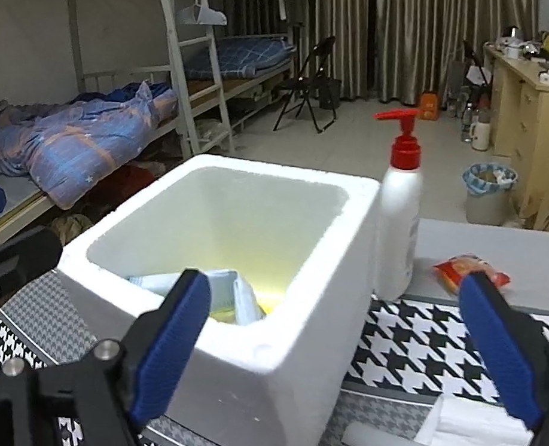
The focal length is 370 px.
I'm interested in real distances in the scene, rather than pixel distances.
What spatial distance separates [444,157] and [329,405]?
2.422 metres

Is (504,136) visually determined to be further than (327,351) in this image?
Yes

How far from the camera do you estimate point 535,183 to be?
4.741 feet

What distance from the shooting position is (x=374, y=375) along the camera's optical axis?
0.980 ft

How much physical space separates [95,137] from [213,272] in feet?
4.456

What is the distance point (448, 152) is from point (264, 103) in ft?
5.637

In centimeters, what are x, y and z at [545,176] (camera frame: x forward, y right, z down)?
(140.2, 129.2, -19.2)

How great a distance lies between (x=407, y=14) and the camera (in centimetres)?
293.0

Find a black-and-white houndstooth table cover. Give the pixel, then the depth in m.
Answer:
(453, 342), 0.310 m

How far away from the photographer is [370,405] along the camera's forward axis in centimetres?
27.3

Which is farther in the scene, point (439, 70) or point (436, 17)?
point (439, 70)

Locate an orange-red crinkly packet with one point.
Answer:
[471, 268]

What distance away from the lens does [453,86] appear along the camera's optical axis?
2.867m

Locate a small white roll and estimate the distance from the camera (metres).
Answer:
(381, 438), 0.237 metres

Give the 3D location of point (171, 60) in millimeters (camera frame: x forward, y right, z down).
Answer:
(1762, -572, -834)

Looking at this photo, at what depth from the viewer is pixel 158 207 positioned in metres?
0.279

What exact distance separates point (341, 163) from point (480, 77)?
1.436 m

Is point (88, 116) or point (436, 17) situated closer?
point (88, 116)

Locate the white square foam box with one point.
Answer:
(238, 330)

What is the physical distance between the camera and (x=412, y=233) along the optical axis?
0.327 m

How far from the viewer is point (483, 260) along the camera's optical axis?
1.304 ft
